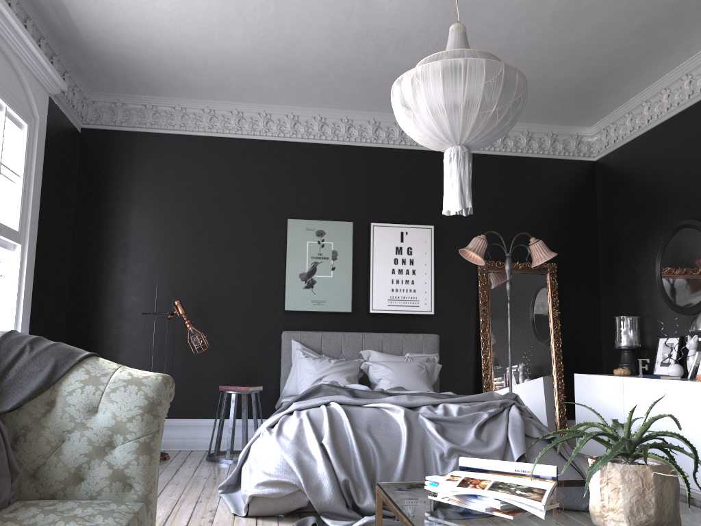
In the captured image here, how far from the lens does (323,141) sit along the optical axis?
23.5 feet

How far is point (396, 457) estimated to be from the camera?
4.03m

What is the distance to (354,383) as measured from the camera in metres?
6.24

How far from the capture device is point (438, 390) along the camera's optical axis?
6863 mm

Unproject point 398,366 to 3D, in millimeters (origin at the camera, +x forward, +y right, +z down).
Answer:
(6312, 502, 945)

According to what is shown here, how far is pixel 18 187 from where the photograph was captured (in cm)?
498

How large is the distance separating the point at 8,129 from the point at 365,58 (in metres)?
3.20

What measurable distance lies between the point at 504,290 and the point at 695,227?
2.15 metres

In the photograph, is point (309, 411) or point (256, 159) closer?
point (309, 411)

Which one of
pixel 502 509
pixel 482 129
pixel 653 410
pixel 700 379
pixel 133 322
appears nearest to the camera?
pixel 502 509

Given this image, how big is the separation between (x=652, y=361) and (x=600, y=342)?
3.25 feet

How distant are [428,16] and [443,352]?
367cm

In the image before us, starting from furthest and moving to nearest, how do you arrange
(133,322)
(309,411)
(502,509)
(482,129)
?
(133,322)
(309,411)
(482,129)
(502,509)

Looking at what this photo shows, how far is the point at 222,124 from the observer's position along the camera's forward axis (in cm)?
699

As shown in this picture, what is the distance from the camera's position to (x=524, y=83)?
132 inches

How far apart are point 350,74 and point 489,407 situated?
3667 millimetres

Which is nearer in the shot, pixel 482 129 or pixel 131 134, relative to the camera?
pixel 482 129

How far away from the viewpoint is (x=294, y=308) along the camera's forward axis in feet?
22.5

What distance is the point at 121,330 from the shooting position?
6606mm

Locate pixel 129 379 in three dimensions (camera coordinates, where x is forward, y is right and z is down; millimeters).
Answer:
(2742, -1001, 472)

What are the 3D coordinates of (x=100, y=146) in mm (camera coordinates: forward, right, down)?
(6824, -2813, -1441)

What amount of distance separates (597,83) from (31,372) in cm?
596

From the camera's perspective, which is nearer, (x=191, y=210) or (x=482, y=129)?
(x=482, y=129)
